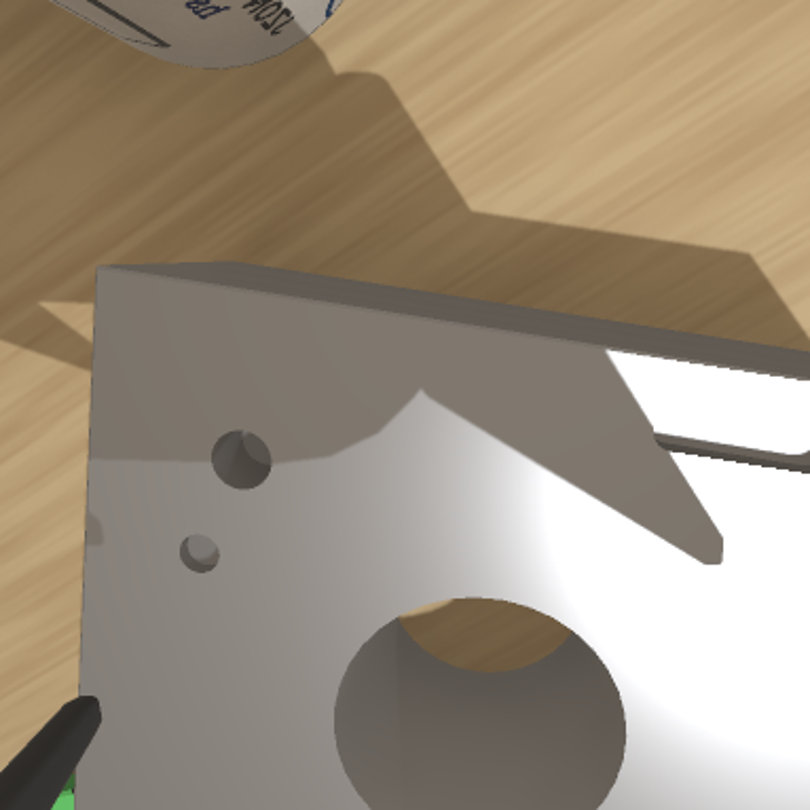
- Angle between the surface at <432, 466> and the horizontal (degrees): 0
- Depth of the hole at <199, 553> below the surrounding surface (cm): 0.3
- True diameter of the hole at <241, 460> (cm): 1.0
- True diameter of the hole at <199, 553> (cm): 0.7
